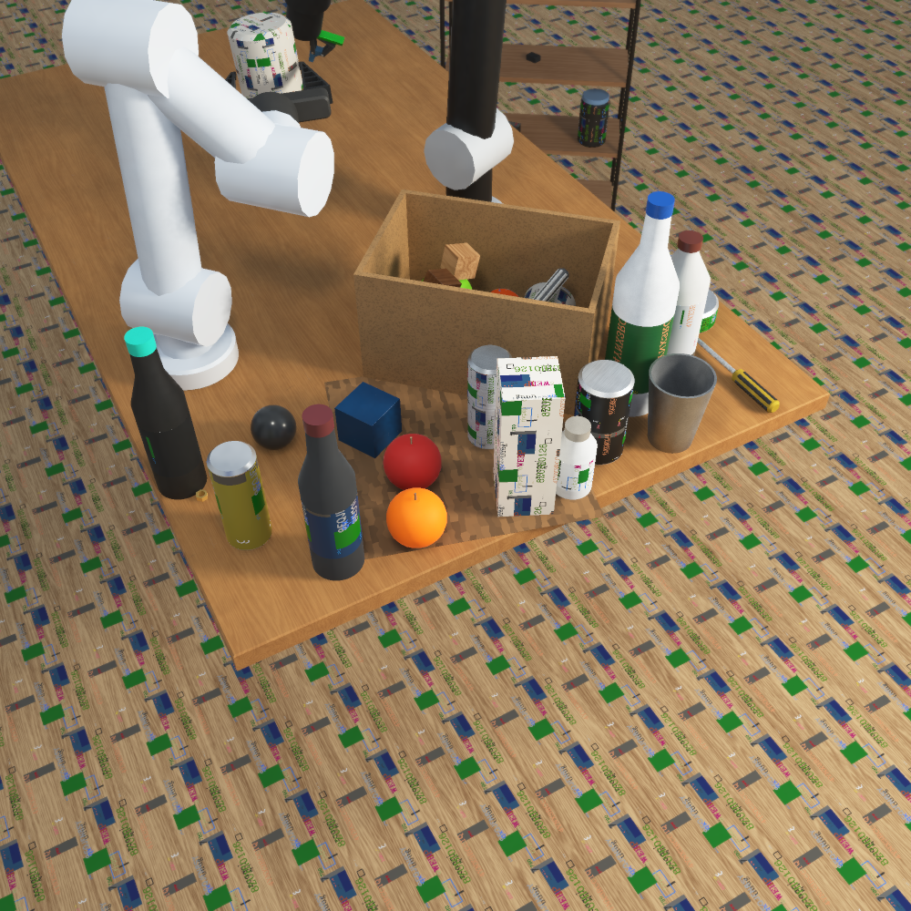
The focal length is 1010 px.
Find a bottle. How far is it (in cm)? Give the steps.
Location: (576, 459)
Opposite edges: (559, 456), (595, 459)
Apparent span = √((595 - 559)² + (459 - 456)²) = 36 px
True span ≈ 4.3 cm
Distance from the camera = focal length · true span / apparent span = 1010 · 4.3 / 36 = 120.6 cm
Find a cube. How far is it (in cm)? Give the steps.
Location: (460, 261)
Opposite edges: (442, 256), (477, 264)
Apparent span = √((477 - 442)² + (264 - 256)²) = 36 px
True span ≈ 4.7 cm
Distance from the camera = focal length · true span / apparent span = 1010 · 4.7 / 36 = 131.9 cm
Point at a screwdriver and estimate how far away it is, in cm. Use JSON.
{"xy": [746, 383], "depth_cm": 133.3}
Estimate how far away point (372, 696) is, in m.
2.085
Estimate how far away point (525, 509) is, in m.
1.193
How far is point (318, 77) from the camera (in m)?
1.341
